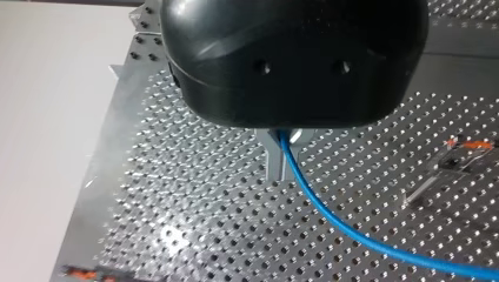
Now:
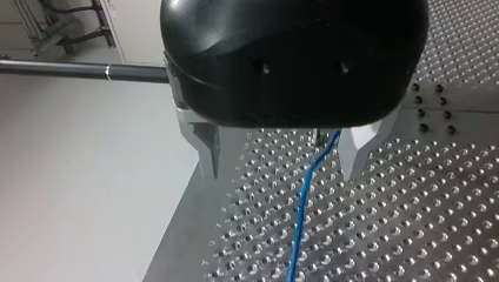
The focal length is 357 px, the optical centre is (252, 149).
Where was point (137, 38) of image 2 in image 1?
out of view
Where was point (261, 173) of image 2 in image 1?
[158, 117]
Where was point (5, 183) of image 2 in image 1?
out of view
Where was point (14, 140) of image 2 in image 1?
out of view
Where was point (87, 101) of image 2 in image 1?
out of view
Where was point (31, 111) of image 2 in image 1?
out of view
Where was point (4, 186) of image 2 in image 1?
out of view
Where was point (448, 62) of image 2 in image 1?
out of view
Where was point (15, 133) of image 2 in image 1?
out of view
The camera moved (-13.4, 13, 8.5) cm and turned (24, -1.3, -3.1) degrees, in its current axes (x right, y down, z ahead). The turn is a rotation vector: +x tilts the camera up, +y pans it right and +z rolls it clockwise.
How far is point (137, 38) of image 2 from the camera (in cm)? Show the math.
Same point in image 1: out of view, so can't triangulate
Depth: about 189.9 cm
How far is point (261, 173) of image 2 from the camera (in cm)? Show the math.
Same point in image 1: (158, 117)
Lens distortion: small
Corrected for the turn = (158, 117) rotated by (-24, 1.3, 3.1) degrees = (160, 265)
Disparity in x = 160 - 261 = -101 px
Pixels from centre = 160 - 252 = -92 px
Depth = (focal length * move right - pixels from centre * move ahead) / disparity = (357 * (-13.4) - (-92) * 8.5) / (-101) = (-4783.8 - (-782)) / (-101) = -4001.8 / (-101) = 39.6 cm
